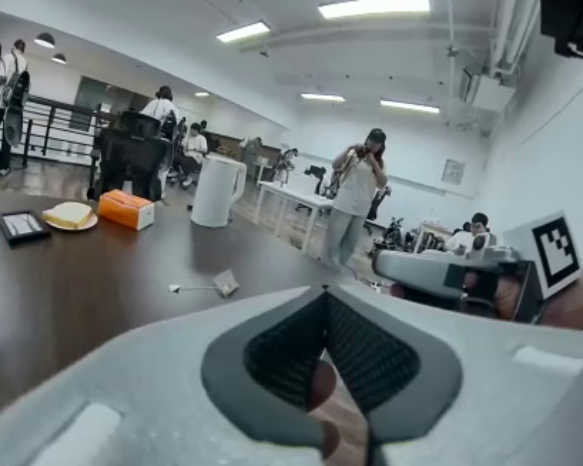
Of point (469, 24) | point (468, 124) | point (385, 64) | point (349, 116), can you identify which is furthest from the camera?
point (349, 116)

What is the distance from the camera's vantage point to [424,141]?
172.59 inches

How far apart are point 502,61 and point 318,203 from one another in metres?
2.715

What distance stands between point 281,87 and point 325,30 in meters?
2.866

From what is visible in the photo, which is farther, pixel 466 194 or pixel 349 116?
pixel 349 116

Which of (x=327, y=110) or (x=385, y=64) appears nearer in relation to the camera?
(x=385, y=64)

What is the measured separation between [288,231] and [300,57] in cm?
380.0

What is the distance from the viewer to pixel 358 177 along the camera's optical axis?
189.2 cm

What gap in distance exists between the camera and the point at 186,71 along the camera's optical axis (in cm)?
351.3

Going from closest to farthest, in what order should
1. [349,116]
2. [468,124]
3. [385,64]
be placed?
[385,64] → [468,124] → [349,116]

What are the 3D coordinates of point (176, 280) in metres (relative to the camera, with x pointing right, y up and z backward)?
(-0.263, -0.114, -0.489)

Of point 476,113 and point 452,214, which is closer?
point 476,113

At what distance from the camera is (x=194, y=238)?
2.346 feet

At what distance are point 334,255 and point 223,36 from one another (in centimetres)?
383.8

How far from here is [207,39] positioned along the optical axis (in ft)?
11.143

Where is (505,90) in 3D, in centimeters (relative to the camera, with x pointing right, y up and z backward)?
(285.4, 178.4, -161.5)

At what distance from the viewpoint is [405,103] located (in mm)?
3313

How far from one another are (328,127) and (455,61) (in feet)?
12.402

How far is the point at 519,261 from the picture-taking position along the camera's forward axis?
0.125m

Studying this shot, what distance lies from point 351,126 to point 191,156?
406.0 cm

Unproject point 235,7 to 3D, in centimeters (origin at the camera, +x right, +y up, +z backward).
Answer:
(-124.1, 399.9, -264.5)

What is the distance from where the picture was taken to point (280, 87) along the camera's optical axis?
5227 millimetres

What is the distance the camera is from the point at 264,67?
4639 mm
